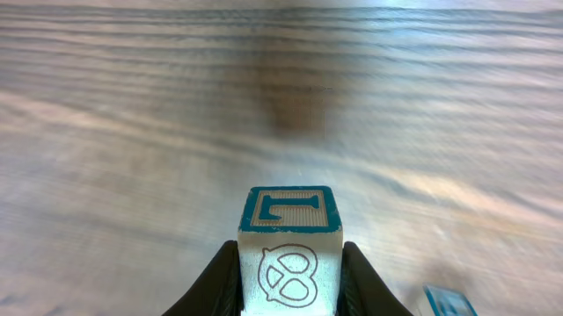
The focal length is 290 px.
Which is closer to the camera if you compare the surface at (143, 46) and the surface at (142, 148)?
The surface at (143, 46).

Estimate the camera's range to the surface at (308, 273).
~82 mm.

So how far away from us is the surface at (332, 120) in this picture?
~139 mm.

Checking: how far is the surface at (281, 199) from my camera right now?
~97 mm.

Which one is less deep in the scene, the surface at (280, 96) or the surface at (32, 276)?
The surface at (280, 96).

